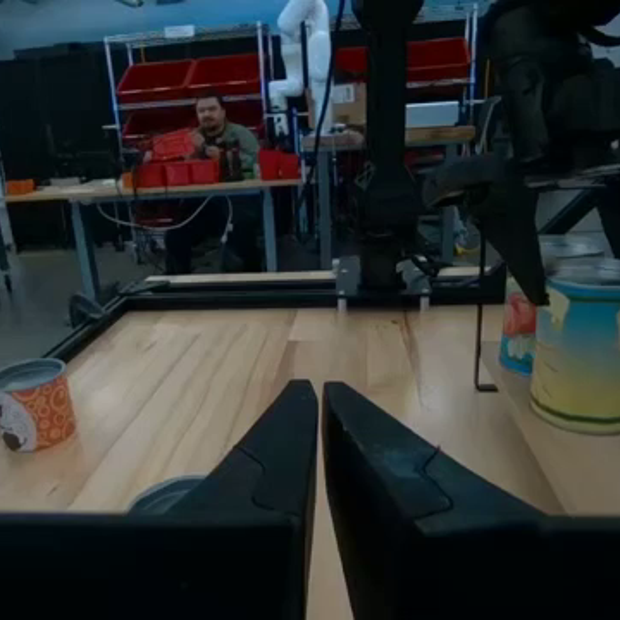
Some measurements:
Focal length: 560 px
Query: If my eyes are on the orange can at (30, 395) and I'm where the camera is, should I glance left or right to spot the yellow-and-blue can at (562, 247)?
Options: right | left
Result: right
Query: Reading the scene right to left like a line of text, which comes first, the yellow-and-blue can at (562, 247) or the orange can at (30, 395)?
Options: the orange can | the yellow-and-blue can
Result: the yellow-and-blue can
